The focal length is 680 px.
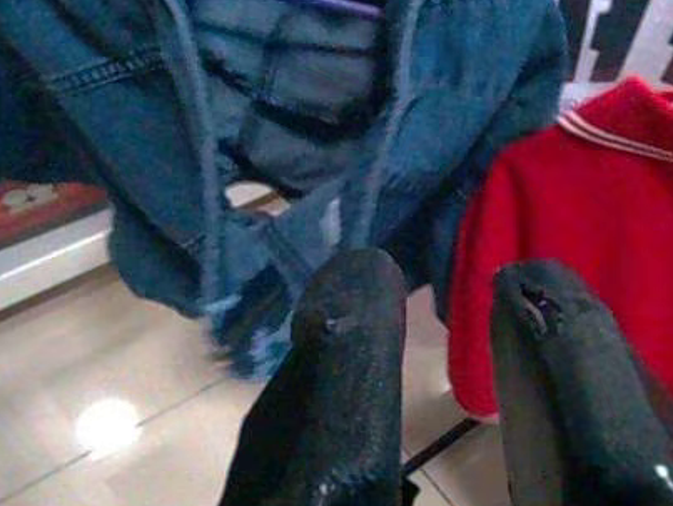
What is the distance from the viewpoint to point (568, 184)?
345 millimetres

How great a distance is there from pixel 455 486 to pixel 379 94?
713 mm

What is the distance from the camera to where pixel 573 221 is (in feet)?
1.13

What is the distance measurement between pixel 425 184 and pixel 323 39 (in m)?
0.08

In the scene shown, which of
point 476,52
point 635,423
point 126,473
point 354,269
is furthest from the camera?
point 126,473

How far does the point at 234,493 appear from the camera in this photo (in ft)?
0.22

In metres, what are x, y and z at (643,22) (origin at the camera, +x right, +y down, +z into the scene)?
(0.206, -0.154, 0.433)

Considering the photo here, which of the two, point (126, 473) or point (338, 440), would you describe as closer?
point (338, 440)

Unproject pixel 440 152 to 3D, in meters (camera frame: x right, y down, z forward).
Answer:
(0.049, -0.047, 0.312)

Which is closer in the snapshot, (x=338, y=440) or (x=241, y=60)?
(x=338, y=440)

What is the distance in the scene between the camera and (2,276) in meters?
1.15

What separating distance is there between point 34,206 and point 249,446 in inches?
47.45

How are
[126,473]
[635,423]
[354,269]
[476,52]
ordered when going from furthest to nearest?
1. [126,473]
2. [476,52]
3. [354,269]
4. [635,423]

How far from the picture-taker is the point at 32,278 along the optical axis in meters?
1.19

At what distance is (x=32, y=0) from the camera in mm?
313

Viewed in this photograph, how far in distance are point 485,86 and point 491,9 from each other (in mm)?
34

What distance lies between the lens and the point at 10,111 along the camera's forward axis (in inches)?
14.85

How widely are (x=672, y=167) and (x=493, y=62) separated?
11.1 cm

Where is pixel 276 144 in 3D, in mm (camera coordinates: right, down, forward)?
(-31, -58, 362)

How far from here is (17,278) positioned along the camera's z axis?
1167mm

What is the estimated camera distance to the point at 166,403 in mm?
1030
